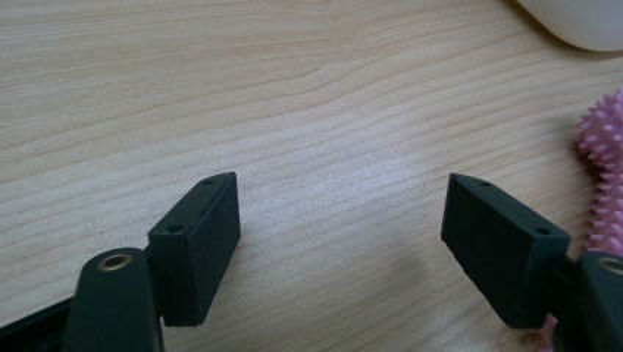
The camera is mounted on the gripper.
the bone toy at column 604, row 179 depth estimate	5.3 in
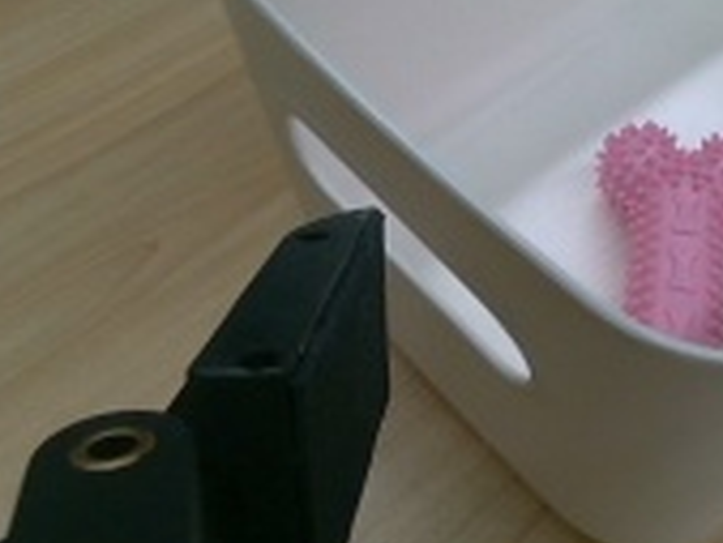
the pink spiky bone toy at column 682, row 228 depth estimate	10.6 in
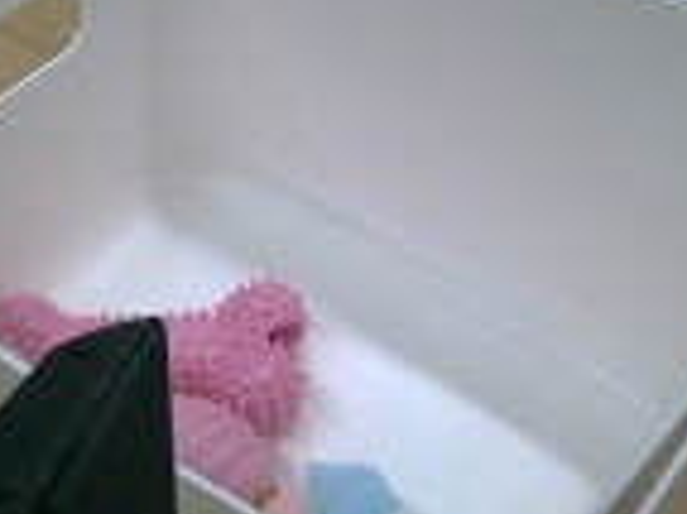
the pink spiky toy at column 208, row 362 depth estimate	13.4 in
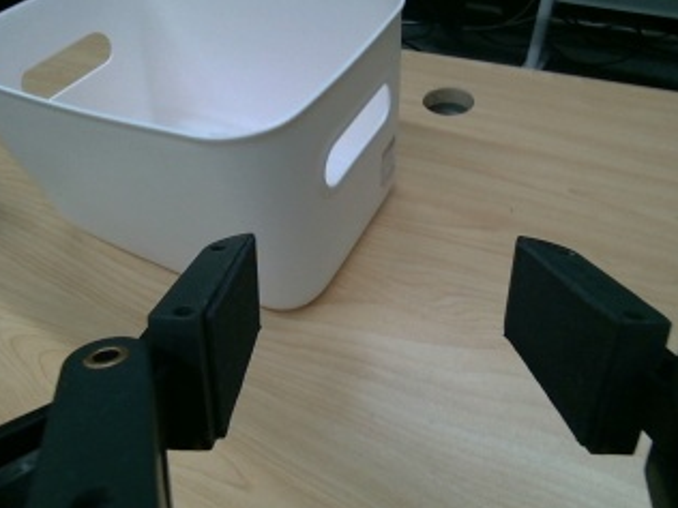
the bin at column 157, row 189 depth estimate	9.7 in
